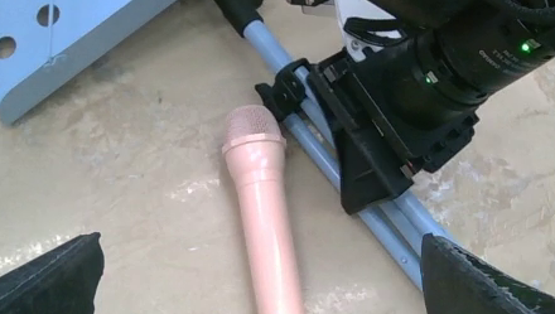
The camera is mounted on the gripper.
In terms of distance from the camera, by what margin does pixel (473,160) exceed pixel (429,270)? Roughly is fine. -> about 33 centimetres
which one is more distant pixel (506,220) or pixel (546,309) -> pixel (506,220)
What's the distance to pixel (447,262) from the camera position? Roughly is fine. -> about 12 centimetres
Quick one: depth of pixel (440,66)? Roughly is fine. -> about 30 centimetres
Distance from pixel (477,98) to pixel (473,160)? Roughly is fine. -> about 17 centimetres
Distance of pixel (477,98) from the lens? Roughly is fine. -> about 31 centimetres
